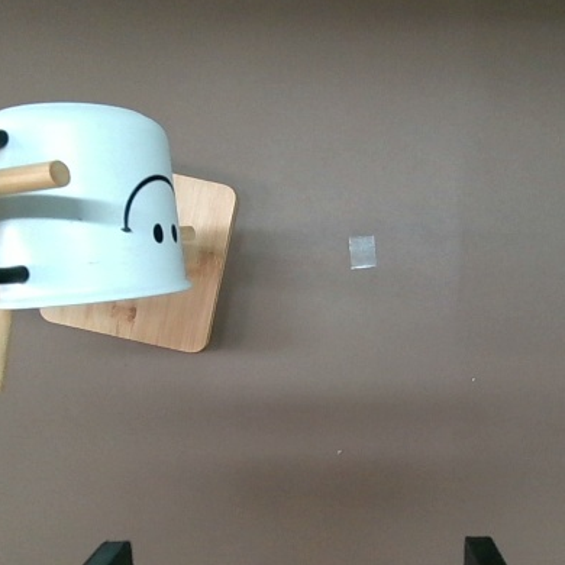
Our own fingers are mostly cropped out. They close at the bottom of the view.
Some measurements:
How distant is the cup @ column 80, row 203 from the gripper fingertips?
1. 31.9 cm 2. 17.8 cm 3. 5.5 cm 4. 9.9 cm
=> 2.
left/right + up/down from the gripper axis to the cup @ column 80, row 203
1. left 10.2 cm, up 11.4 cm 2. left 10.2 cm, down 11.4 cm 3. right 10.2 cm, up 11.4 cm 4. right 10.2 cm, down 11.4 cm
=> 1.
